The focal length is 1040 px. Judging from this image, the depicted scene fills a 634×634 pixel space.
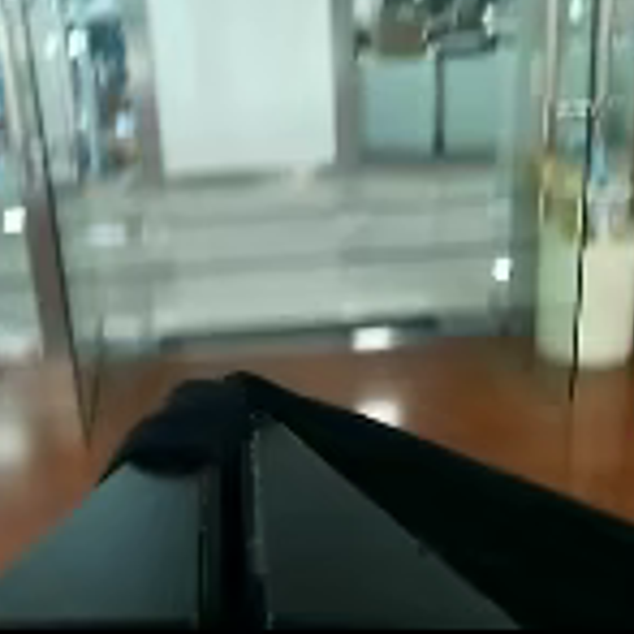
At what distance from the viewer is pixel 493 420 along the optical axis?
1411mm

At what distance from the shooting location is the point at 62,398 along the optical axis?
4.863ft

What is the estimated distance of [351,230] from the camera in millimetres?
1575

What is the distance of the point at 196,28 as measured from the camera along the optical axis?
4.622 ft

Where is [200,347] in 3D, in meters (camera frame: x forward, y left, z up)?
(1.624, 0.183, -0.048)

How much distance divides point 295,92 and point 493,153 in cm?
30.5

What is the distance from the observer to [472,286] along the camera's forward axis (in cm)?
162.3

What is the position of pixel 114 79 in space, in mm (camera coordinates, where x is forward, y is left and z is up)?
(1427, 283, 332)

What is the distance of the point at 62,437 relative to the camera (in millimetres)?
1383

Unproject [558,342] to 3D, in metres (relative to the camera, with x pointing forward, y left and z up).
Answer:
(1.558, -0.355, -0.038)

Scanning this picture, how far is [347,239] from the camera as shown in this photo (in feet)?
5.188

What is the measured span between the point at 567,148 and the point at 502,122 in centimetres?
10.2

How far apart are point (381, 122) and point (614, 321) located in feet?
1.453

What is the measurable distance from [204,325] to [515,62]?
60.5 cm

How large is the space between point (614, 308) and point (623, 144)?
0.769 feet

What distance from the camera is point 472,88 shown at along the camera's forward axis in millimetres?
1482

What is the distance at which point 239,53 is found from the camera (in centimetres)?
143.3

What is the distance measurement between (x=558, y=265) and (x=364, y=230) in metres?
0.287
